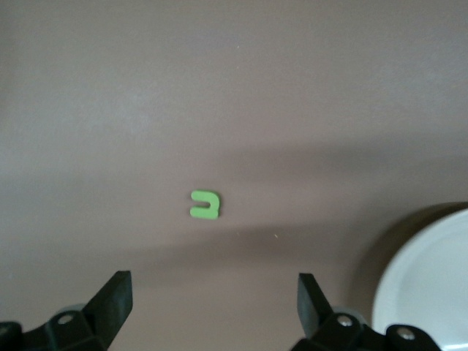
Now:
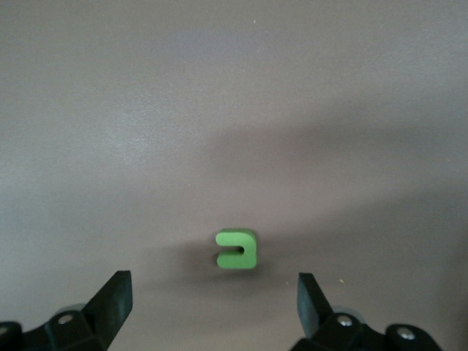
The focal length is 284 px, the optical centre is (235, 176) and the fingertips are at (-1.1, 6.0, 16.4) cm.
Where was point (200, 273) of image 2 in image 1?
[176, 219]
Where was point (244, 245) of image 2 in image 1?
[211, 202]
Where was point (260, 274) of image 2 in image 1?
[220, 224]
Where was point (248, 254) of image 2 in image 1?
[213, 208]
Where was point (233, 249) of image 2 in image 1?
[203, 204]
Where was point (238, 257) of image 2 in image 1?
[205, 210]
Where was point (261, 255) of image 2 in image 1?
[222, 210]
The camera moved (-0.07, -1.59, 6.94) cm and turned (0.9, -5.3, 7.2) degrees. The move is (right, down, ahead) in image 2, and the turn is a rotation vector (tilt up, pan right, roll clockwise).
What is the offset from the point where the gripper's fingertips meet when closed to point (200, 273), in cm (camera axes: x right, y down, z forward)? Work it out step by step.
In image 1: (176, 219)
Lens distortion: small
Without the rotation = (176, 219) rotated by (-0.9, 5.3, -7.2) degrees = (209, 228)
Disparity in y = 228 - 273 = -45 px
Pixels from centre = 228 - 176 = 52 px
Depth = (focal length * move down - pixels from centre * move ahead) / disparity = (284 * (-1.59) - 52 * 6.94) / (-45) = (-451.56 - 360.88) / (-45) = -812.44 / (-45) = 18.1 cm
Right of the camera = (x - centre x) * depth / focal length = (200 - 235) * 18.1 / 284 = -2.2 cm
Down from the camera = (y - centre y) * depth / focal length = (273 - 176) * 18.1 / 284 = 6.2 cm
From the fingertips = (right, down, depth) - fingertips = (-2.2, 6.2, 18.1) - (-1.1, 6.0, 16.4) = (-1.1, 0.2, 1.7) cm
Is that point where the fingertips would close? no
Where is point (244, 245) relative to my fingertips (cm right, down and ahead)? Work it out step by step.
In image 1: (211, 202)
Lens distortion: small
Without the rotation = (211, 202) rotated by (-0.9, 5.3, -7.2) degrees = (241, 208)
Disparity in y = 208 - 245 = -37 px
Pixels from centre = 208 - 176 = 32 px
Depth = (focal length * move down - pixels from centre * move ahead) / disparity = (284 * (-1.59) - 32 * 6.94) / (-37) = (-451.56 - 222.08) / (-37) = -673.64 / (-37) = 18.2 cm
Right of the camera = (x - centre x) * depth / focal length = (244 - 235) * 18.2 / 284 = 0.6 cm
Down from the camera = (y - centre y) * depth / focal length = (245 - 176) * 18.2 / 284 = 4.4 cm
From the fingertips = (right, down, depth) - fingertips = (0.6, 4.4, 18.2) - (-1.1, 6.0, 16.4) = (1.7, -1.6, 1.8) cm
Is that point where the fingertips would close? no
